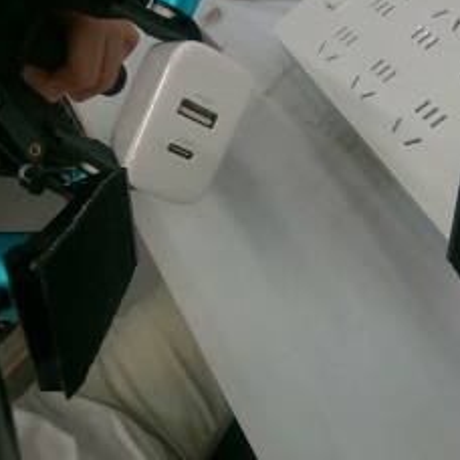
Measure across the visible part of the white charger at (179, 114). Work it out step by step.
True size ~ 5.1 cm
Endpoints: (144, 191), (211, 46)
Apparent size = sqrt((211 - 144)**2 + (191 - 46)**2) = 160 px
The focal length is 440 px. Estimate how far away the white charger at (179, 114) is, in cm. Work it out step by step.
Depth = focal length * true size / apparent size = 440 * 5.1 / 160 = 14.0 cm
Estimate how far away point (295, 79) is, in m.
0.311
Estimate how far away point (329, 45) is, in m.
0.262
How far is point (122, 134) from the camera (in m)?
0.153
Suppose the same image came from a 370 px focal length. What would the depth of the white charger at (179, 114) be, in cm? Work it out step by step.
Depth = focal length * true size / apparent size = 370 * 5.1 / 160 = 11.8 cm
